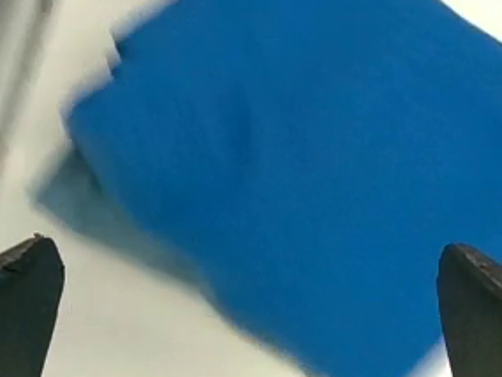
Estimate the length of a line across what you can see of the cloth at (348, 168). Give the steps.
Physical size: about 17.3 cm
Edges: (217, 298), (486, 34)
Apparent size = sqrt((486 - 217)^2 + (298 - 34)^2) = 377 px
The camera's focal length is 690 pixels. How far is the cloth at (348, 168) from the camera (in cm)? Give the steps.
Depth = focal length * physical size / apparent size = 690 * 17.3 / 377 = 31.7 cm
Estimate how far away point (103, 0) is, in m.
0.39
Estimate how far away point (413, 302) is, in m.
0.30
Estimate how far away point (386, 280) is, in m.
0.30
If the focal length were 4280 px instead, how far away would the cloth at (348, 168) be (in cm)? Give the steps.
Depth = focal length * physical size / apparent size = 4280 * 17.3 / 377 = 196.4 cm
